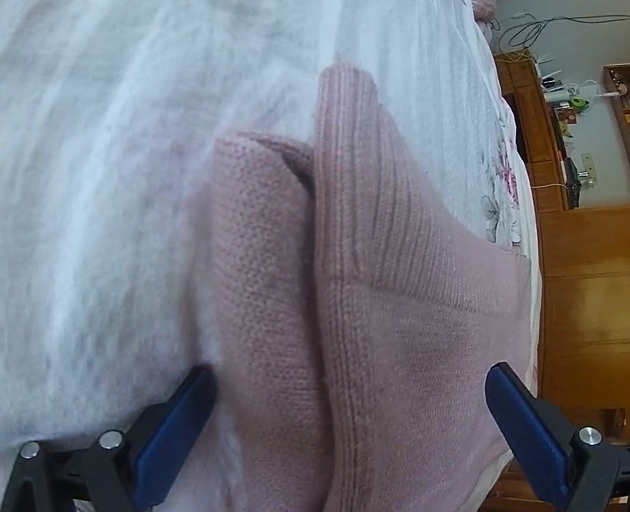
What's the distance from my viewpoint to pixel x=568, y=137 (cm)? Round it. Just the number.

195

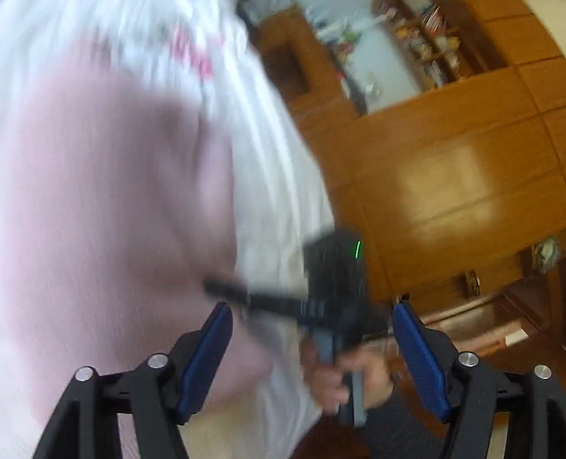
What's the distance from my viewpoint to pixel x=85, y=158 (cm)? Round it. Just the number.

16

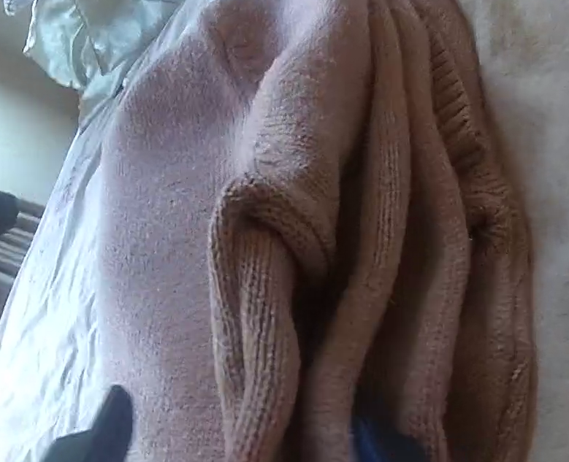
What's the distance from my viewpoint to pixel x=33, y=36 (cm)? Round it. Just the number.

103

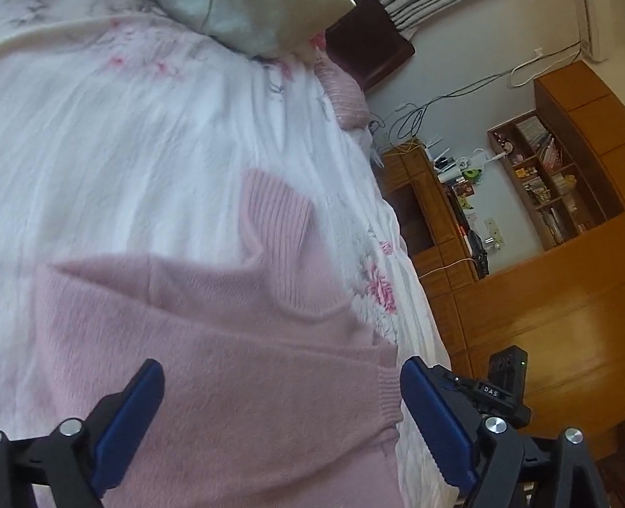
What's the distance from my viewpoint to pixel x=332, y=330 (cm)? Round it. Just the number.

37

